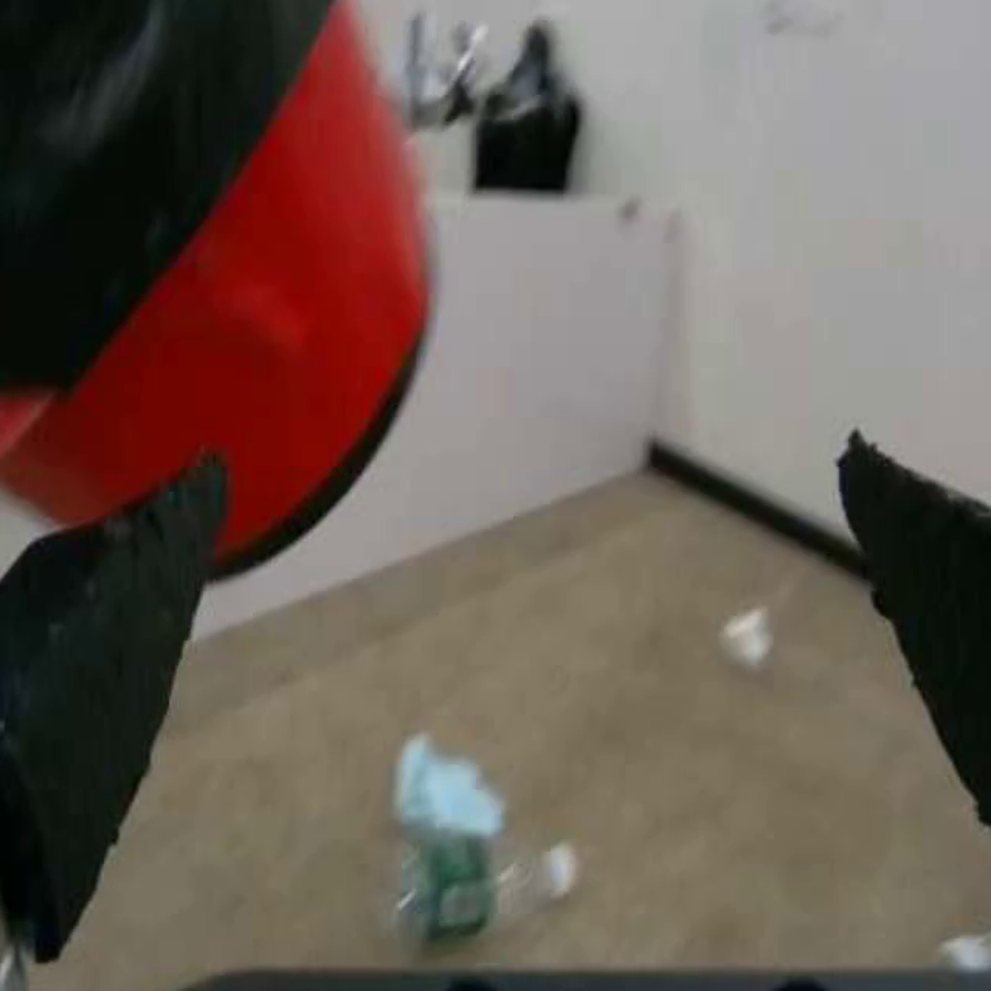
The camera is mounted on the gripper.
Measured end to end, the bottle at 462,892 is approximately 15 centimetres.
